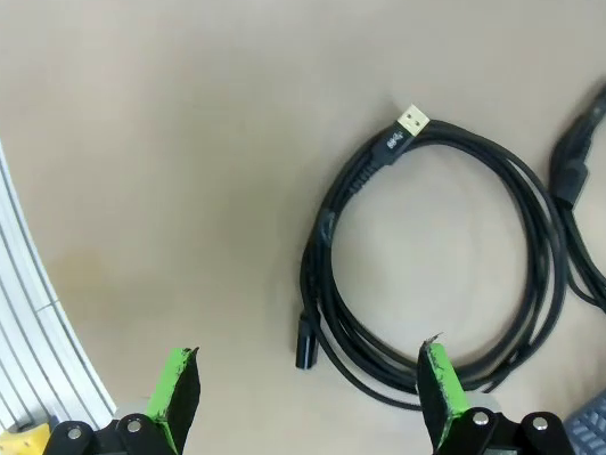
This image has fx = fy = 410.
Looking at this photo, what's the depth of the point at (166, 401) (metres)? It's about 0.103 m away.
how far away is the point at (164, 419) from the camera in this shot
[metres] 0.097 m or so.
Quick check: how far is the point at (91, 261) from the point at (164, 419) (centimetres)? 17.2 cm or so.
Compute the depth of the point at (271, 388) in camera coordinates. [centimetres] 24.6 cm.
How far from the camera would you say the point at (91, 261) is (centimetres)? Close to 23.7 cm.
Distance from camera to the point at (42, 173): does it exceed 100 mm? Yes
